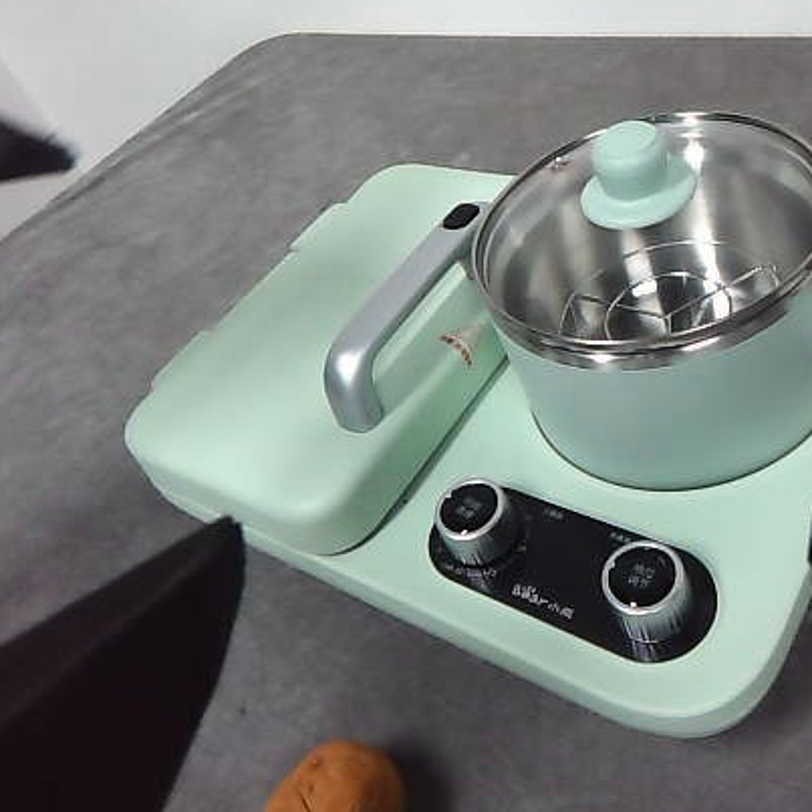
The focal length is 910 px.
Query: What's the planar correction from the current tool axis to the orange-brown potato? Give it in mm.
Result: 73 mm left / 223 mm down
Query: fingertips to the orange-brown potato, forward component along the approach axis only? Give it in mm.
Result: ~166 mm
